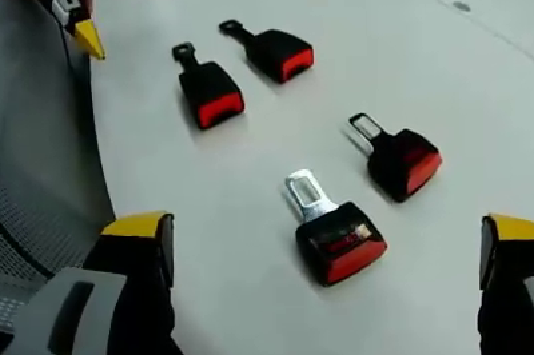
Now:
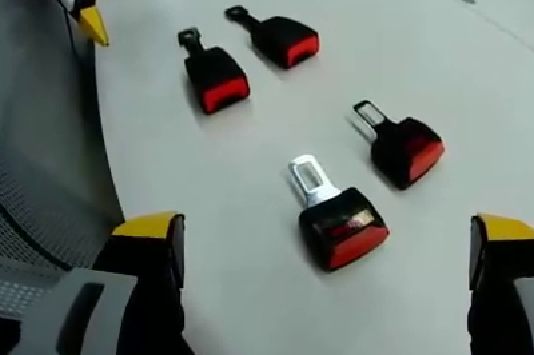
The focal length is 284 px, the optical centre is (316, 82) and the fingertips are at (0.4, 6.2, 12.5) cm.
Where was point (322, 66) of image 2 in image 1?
[317, 78]
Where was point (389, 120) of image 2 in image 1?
[385, 132]
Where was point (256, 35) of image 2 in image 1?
[251, 49]
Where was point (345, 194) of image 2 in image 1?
[342, 208]
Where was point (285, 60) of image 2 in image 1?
[279, 74]
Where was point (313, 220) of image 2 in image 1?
[309, 235]
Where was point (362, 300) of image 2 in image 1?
[361, 314]
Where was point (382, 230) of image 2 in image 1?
[380, 244]
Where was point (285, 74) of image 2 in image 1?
[279, 88]
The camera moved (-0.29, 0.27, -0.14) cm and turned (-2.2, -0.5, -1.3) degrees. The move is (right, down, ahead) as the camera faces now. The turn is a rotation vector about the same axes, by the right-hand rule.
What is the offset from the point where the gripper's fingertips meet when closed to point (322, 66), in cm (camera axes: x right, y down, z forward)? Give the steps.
In image 1: (317, 78)
Lens distortion: small
Corrected for the turn = (317, 78) rotated by (2.2, 0.5, 1.3) degrees = (320, 67)
Parallax in x = 320 - 322 = -2 px, too small to triangulate
Depth by eye ≈ 32.2 cm
Right of the camera = (x - centre x) * depth / focal length = (322 - 316) * 32.2 / 284 = 0.7 cm
Down from the camera = (y - centre y) * depth / focal length = (66 - 82) * 32.2 / 284 = -1.8 cm
From the fingertips = (right, down, depth) - fingertips = (0.7, -1.8, 32.2) - (0.4, 6.2, 12.5) = (0.3, -8.0, 19.7) cm
Is that point where the fingertips would close? no
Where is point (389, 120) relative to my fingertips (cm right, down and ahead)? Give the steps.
In image 1: (385, 132)
Lens distortion: small
Corrected for the turn = (385, 132) rotated by (2.2, 0.5, 1.3) degrees = (386, 122)
Parallax in x = 386 - 389 = -3 px, too small to triangulate
Depth by eye ≈ 25.8 cm
Right of the camera ≈ 6.8 cm
Down from the camera ≈ 3.6 cm
From the fingertips = (right, down, depth) - fingertips = (6.8, 3.6, 25.8) - (0.4, 6.2, 12.5) = (6.4, -2.6, 13.3) cm
Is that point where the fingertips would close? no
